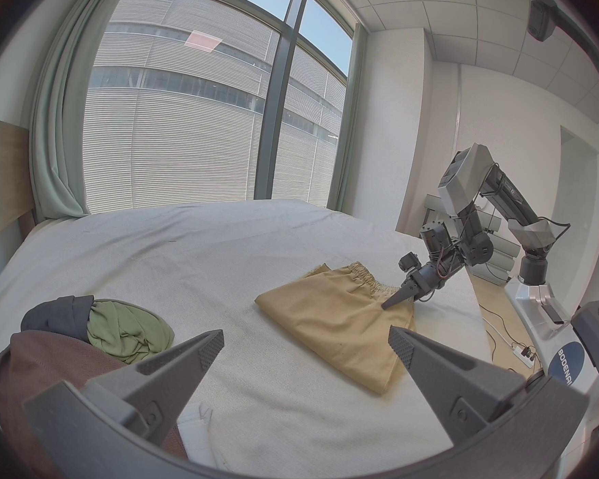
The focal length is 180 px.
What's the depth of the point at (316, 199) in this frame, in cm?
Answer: 209.8 centimeters.
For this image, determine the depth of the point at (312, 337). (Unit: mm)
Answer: 232 millimeters.
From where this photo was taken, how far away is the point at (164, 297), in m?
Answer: 0.272 meters.
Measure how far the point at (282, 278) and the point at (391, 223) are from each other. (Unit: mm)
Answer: 1876 millimeters.
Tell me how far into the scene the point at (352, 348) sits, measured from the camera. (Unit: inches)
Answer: 8.3 inches.
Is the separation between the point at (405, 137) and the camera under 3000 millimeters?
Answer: Yep.
